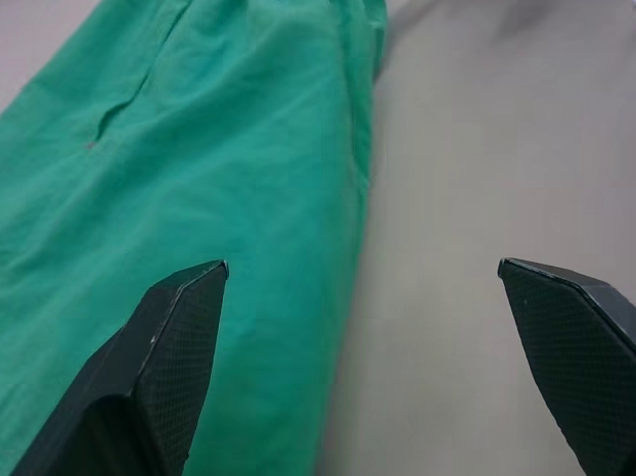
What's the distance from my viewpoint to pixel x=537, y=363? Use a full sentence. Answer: Pixel x=537, y=363 lies at roughly 85 millimetres from the camera.
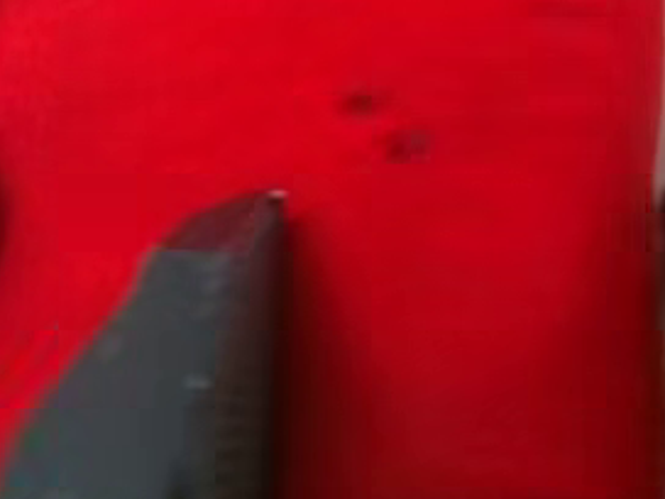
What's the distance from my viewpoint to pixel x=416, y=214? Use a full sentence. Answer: Pixel x=416, y=214 lies at roughly 96 millimetres from the camera.
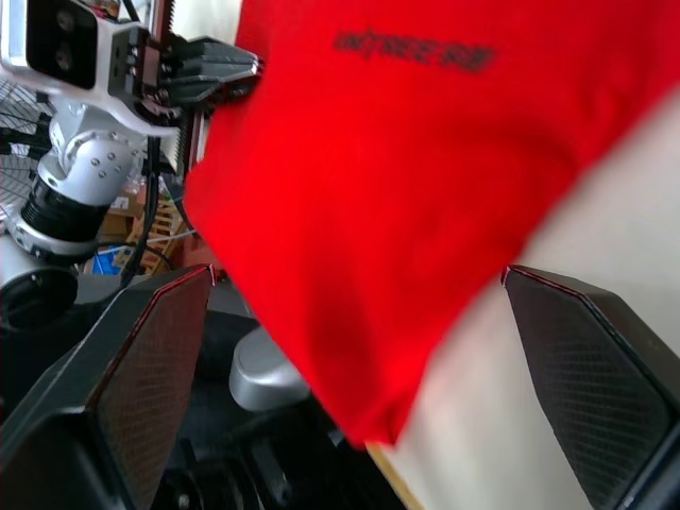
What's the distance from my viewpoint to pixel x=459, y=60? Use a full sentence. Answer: Pixel x=459, y=60 lies at roughly 116 millimetres from the camera.
